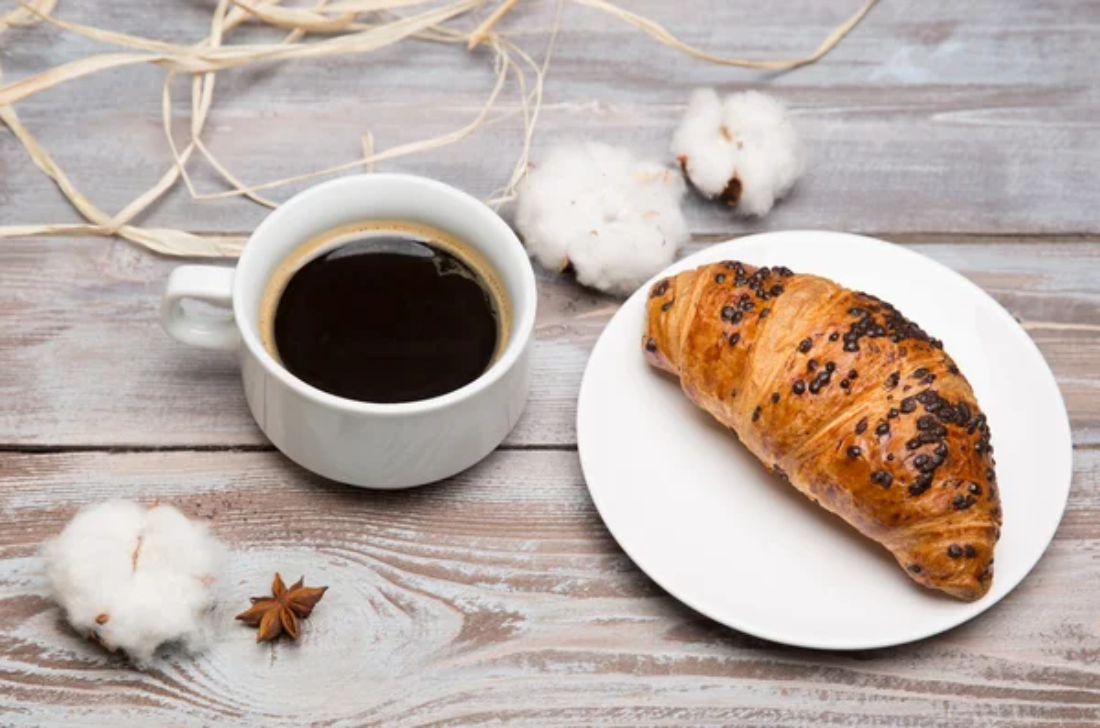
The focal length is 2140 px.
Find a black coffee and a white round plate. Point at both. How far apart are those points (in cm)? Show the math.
Black coffee: pixel (387, 319), depth ≈ 66.6 cm
White round plate: pixel (772, 521), depth ≈ 66.7 cm
Gap across the image ≈ 13.5 cm
Depth gap = 66.7 − 66.6 = 0.1 cm
Straight-line distance = √(gap across the image² + depth gap²) = √(13.5² + 0.1²) = 13.5 cm
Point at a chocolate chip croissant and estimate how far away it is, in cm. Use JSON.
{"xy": [840, 409], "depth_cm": 64.0}
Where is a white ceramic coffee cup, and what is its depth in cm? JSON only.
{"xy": [352, 420], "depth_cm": 63.2}
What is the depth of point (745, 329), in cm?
65.6
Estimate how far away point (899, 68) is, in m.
0.793
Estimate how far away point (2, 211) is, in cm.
73.4
